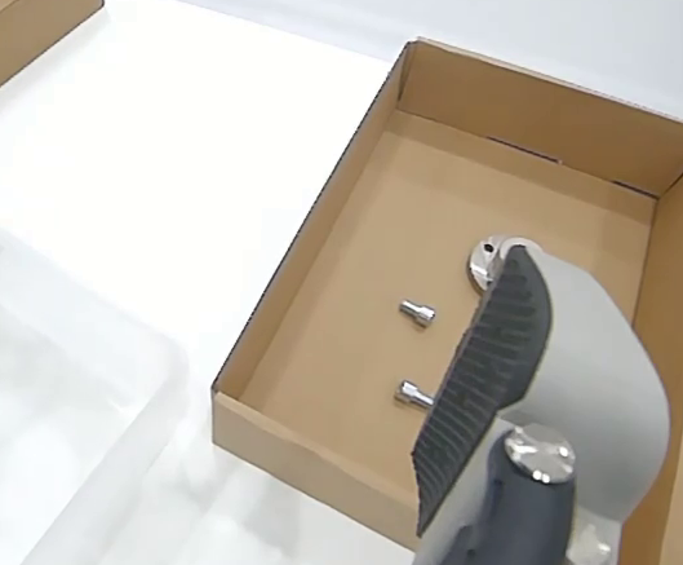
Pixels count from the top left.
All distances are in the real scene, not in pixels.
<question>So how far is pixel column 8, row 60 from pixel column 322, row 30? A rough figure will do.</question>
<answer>86 centimetres</answer>
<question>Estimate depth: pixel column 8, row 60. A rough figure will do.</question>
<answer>45 centimetres</answer>
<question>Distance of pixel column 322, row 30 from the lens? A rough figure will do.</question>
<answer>121 centimetres</answer>
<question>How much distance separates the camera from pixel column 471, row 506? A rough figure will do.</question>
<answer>8 centimetres</answer>
